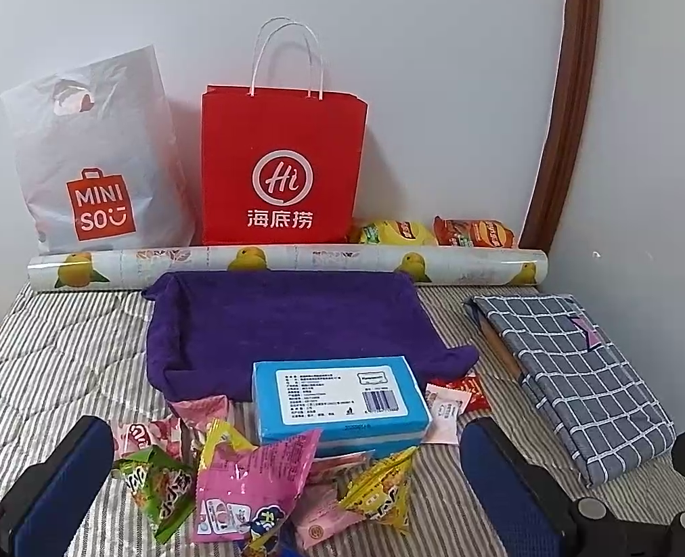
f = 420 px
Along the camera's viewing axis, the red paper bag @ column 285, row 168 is 56 cm out.
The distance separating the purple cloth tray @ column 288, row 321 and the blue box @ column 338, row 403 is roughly 20 cm.
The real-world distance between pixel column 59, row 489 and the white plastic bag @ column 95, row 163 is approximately 51 cm.
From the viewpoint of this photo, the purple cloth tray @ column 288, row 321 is 54 cm away.
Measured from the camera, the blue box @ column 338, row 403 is 36 cm away.
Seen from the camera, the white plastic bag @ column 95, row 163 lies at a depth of 45 cm.
